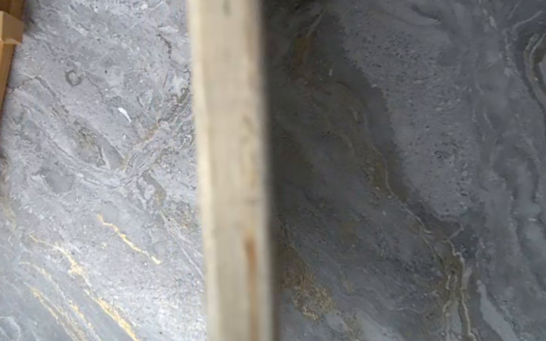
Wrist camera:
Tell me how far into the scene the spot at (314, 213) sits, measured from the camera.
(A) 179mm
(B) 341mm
B
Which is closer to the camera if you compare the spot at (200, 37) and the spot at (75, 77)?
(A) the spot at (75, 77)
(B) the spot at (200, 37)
B
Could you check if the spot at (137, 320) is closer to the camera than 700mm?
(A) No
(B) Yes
B
